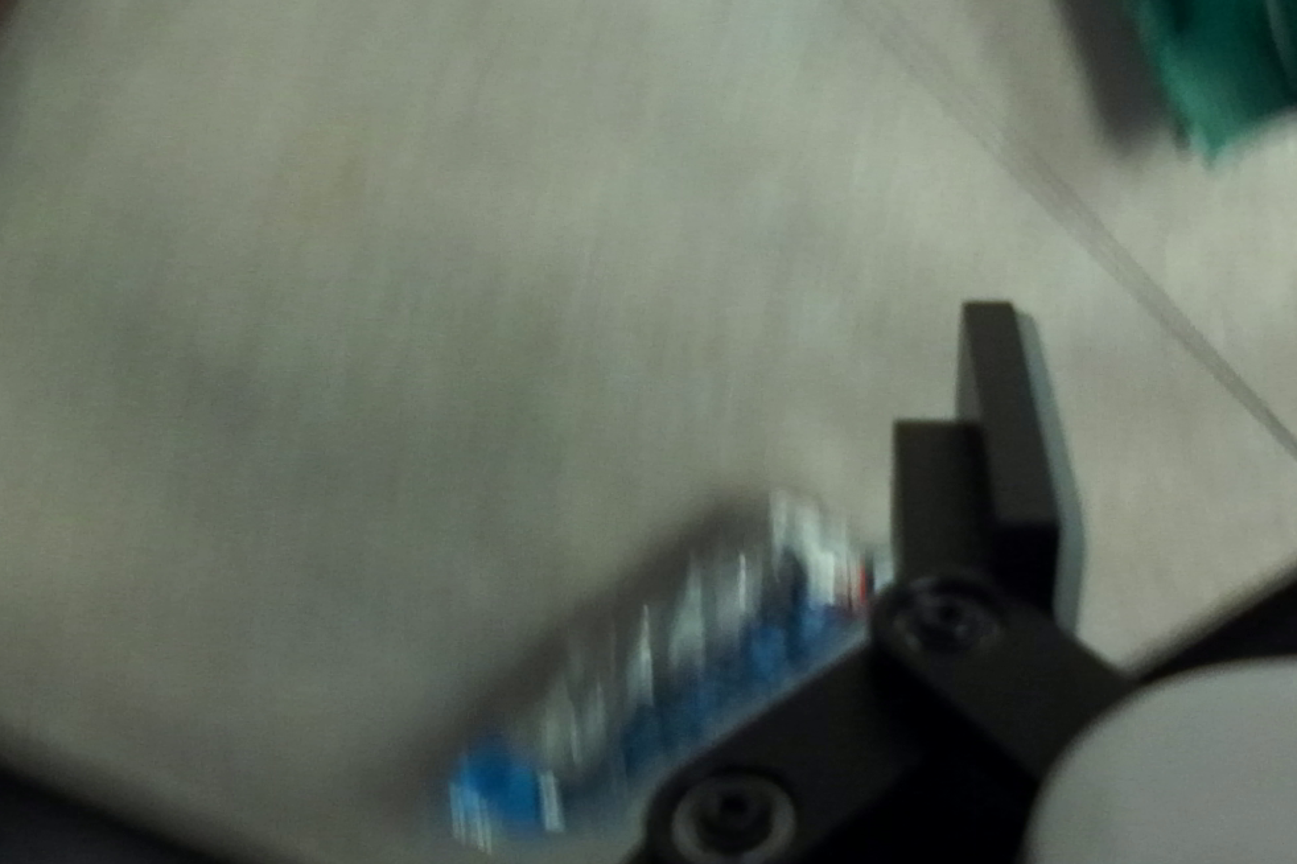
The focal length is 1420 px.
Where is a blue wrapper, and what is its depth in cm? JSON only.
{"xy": [655, 690], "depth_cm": 35.6}
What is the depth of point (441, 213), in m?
0.29
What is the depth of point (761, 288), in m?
0.31
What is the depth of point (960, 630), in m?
0.10
